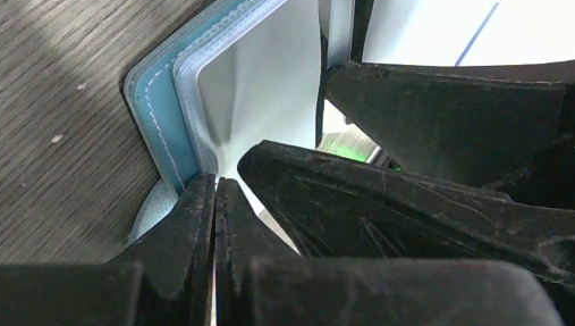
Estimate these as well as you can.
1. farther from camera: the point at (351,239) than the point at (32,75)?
Yep
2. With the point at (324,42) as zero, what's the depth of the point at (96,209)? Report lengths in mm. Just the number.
-42
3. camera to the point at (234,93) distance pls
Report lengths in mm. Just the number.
136
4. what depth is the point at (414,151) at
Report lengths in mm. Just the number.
181
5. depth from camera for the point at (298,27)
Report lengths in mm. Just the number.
142
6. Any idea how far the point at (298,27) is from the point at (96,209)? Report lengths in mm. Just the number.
76
